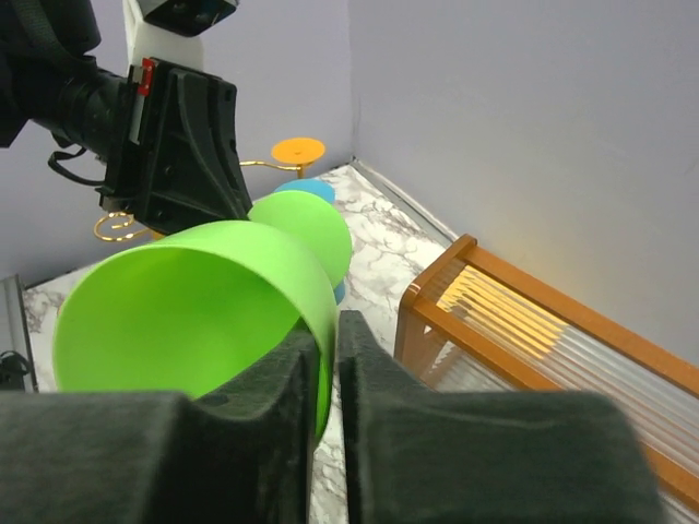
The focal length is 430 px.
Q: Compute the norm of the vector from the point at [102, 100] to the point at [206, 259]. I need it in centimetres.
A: Roughly 17.1cm.
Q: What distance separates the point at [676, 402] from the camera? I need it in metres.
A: Roughly 0.323m.
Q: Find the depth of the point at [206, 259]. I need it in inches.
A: Roughly 6.9in.
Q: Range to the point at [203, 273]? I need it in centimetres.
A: Roughly 17.5cm.
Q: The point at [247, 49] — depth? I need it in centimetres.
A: Roughly 77.0cm.
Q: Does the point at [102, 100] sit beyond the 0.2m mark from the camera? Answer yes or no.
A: Yes.
